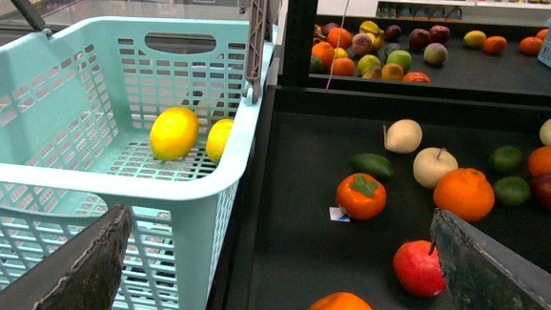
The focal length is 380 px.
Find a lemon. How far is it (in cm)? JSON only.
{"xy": [173, 135], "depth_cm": 52.6}
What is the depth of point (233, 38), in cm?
53.6
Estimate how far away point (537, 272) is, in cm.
7.4
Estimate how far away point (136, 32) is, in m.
0.55
